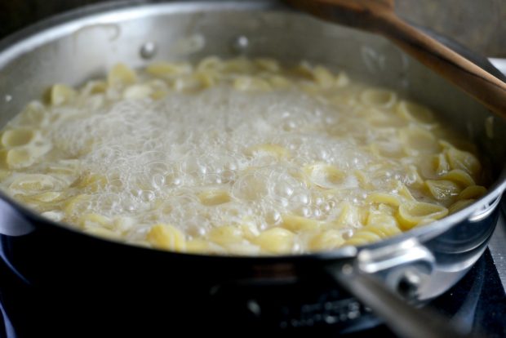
### How long does the yellow pasta at pixel (419, 213) measure from end to end? Measure in millimeters. Number only.
23

